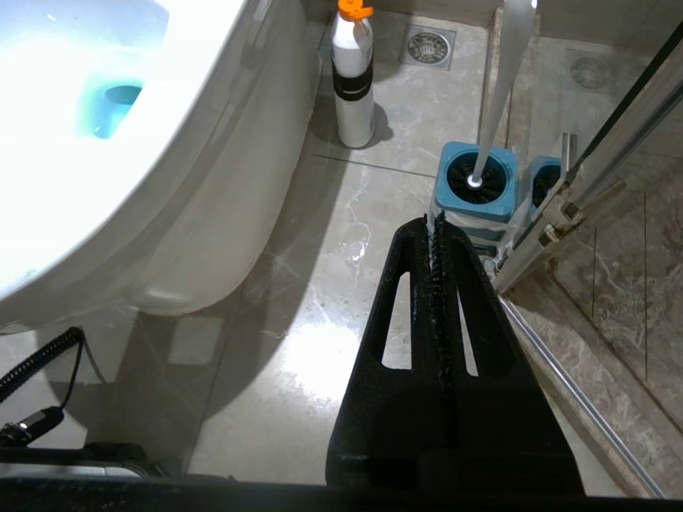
**Question:** What is the depth value of the spot at pixel x=467, y=20? (Unit: mm)
**Answer:** 903 mm

**Question:** is the spot at pixel x=308, y=116 nearer to camera compared to the spot at pixel x=601, y=427
**Answer:** Nope

**Question:** Depth estimate for the spot at pixel x=624, y=262, please. (Unit: mm)
**Answer:** 693 mm

**Question:** What's the range from the camera to the spot at pixel x=7, y=353? (Unit: mm)
**Answer:** 731 mm

**Question:** Tell me the distance between the spot at pixel x=467, y=20 and the spot at pixel x=7, y=353. (Unit: mm)
**Answer:** 994 mm

